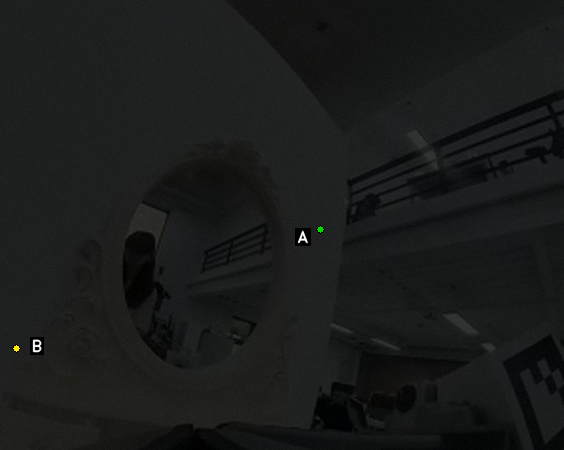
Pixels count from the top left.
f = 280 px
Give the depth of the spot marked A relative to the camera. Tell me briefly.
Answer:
110.0 centimeters or so.
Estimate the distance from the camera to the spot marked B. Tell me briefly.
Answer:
I'd say 37.9 centimeters.
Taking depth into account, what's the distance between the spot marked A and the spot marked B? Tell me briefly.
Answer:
~101.8 centimeters
